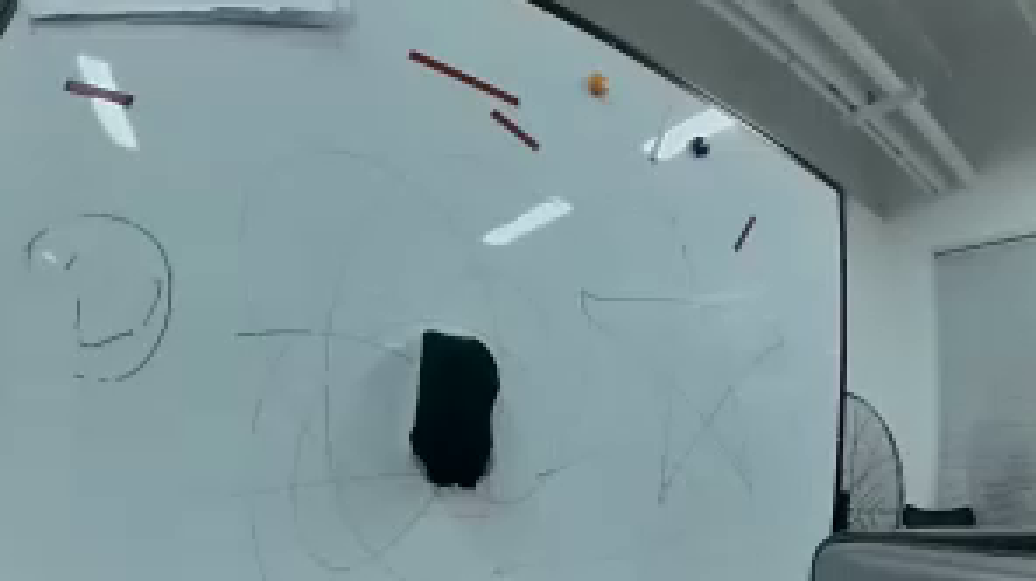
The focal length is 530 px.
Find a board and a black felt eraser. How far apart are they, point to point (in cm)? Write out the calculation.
Board: pixel (180, 278), depth ≈ 36.7 cm
Black felt eraser: pixel (453, 435), depth ≈ 44.5 cm
Difference across the image ≈ 25.2 cm
Depth difference = 44.5 - 36.7 = 7.8 cm
Distance = sqrt(difference across the image^2 + depth difference^2) = sqrt(25.2^2 + 7.8^2) = 26.4 cm
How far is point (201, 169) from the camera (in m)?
0.378
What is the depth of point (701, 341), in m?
0.684
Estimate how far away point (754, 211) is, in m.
0.777
